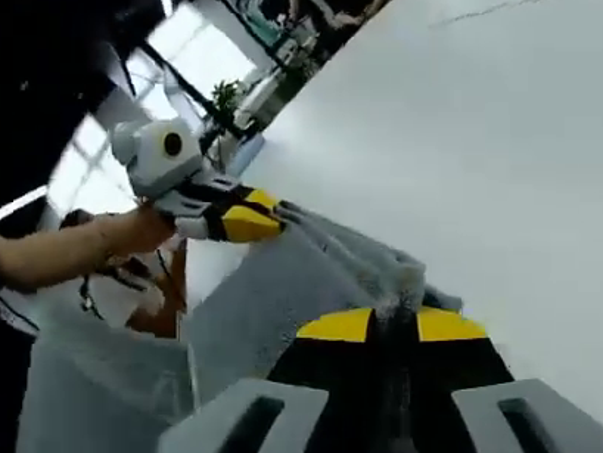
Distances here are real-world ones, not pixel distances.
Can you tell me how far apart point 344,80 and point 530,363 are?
1.824ft

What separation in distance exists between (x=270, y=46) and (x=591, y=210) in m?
2.011

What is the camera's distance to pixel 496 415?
0.046 meters

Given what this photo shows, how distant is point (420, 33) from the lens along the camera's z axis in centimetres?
39.2

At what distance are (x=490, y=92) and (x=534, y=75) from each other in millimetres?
40

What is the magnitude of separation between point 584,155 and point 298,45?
2332mm

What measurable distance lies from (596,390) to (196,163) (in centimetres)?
34.4

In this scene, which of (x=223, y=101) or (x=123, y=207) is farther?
(x=123, y=207)

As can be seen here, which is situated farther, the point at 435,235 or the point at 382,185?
the point at 382,185

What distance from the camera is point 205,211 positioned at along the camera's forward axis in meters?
0.261

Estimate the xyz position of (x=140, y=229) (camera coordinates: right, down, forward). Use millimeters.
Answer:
(-190, 12, 331)

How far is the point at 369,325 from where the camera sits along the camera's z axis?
9.8 centimetres

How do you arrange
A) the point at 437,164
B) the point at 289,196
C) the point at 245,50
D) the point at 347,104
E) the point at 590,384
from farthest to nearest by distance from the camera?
the point at 245,50 → the point at 347,104 → the point at 289,196 → the point at 437,164 → the point at 590,384

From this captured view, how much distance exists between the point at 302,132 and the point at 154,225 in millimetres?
302

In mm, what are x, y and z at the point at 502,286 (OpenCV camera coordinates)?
(88, 32, 119)

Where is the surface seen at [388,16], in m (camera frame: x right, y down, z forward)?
(0.199, -0.534, 0.644)

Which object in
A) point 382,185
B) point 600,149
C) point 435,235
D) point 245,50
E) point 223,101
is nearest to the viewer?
point 600,149

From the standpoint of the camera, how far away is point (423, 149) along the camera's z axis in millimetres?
223

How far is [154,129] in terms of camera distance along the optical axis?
260mm

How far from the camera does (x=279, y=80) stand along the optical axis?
2.082 meters

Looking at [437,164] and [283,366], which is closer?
[283,366]

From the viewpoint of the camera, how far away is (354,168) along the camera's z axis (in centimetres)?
29.6

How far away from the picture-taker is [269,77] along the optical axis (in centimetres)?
239.2
